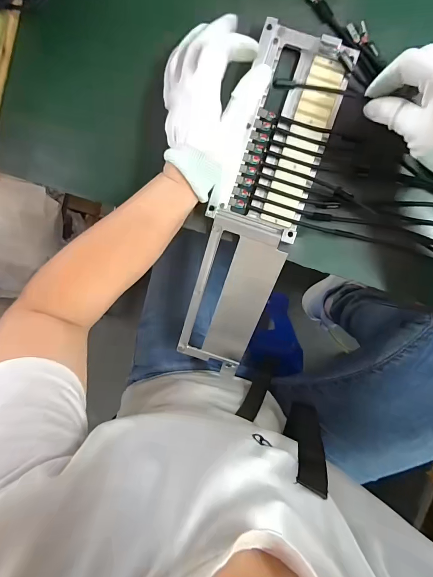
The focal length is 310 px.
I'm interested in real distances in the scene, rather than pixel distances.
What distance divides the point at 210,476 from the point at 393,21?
2.221ft

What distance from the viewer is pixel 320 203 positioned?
338 millimetres

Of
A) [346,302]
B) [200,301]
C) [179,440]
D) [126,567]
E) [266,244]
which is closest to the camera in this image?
[126,567]

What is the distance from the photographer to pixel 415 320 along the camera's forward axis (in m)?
0.410

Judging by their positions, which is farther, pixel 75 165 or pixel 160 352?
pixel 160 352

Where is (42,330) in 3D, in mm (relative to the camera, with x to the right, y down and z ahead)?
(-173, 42, 310)

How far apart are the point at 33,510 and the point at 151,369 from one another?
0.354m

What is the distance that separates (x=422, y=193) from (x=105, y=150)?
16.47 inches

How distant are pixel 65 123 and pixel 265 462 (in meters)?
0.451

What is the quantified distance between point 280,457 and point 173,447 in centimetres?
9.2

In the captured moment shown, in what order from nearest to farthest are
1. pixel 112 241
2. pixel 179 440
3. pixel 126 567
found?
pixel 126 567
pixel 179 440
pixel 112 241

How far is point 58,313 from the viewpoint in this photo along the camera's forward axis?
319 millimetres

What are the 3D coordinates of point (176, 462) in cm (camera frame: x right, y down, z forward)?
(-3.0, 13.2, 23.6)

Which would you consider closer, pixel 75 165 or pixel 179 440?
pixel 179 440

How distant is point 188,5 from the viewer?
1.561 feet

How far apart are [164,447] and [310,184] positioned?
11.43 inches

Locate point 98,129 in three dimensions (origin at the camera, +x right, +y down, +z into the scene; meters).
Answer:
(-0.169, -0.228, 0.446)

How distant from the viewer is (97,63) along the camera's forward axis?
0.423 meters

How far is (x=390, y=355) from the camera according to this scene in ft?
1.305

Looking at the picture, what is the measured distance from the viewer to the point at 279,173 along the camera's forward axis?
1.089 feet

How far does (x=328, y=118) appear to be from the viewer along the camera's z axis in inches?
12.75

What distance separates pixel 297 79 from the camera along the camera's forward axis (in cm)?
32.5
